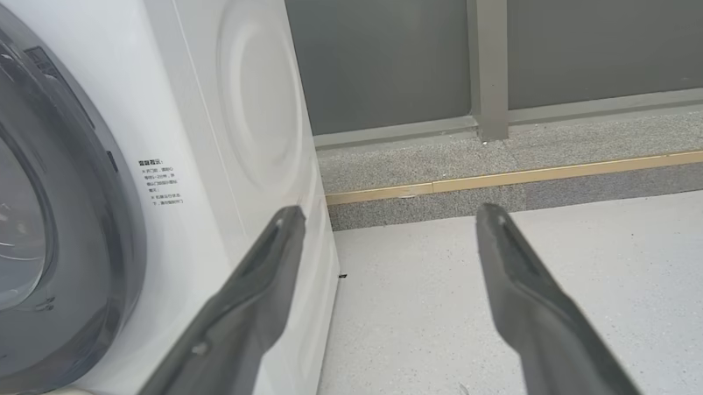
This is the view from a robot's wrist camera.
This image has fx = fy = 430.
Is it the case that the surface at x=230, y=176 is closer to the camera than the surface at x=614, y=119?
yes
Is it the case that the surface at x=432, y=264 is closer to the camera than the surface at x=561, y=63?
yes
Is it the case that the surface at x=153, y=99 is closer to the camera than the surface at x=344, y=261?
yes
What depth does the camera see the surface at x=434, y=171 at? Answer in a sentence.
The distance between the lens and the surface at x=434, y=171 is 115.3 cm.
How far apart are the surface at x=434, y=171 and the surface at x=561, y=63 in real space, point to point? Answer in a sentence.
The surface at x=434, y=171 and the surface at x=561, y=63 sit about 53.0 cm from each other.
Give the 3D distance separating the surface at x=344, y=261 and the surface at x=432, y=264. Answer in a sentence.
The surface at x=344, y=261 and the surface at x=432, y=264 are 21.2 cm apart.
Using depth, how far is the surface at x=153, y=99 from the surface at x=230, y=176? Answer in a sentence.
The estimated distance from the surface at x=230, y=176 to the surface at x=153, y=99 is 12.3 cm.
